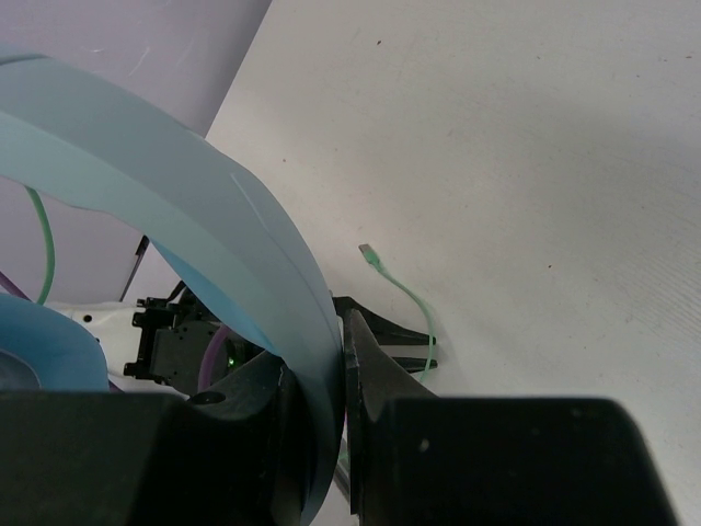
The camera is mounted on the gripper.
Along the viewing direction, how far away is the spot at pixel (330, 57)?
62.6 centimeters or so.
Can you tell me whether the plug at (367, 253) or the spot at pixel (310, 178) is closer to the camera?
The plug at (367, 253) is closer.
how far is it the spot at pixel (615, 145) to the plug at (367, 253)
27.2 centimeters
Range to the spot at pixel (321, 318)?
It's about 9.6 centimeters away.
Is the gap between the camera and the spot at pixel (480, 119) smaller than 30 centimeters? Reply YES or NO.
NO.
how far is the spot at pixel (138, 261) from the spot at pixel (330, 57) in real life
Roughly 58.6 centimeters.
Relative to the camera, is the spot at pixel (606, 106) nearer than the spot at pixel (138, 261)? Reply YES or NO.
YES.
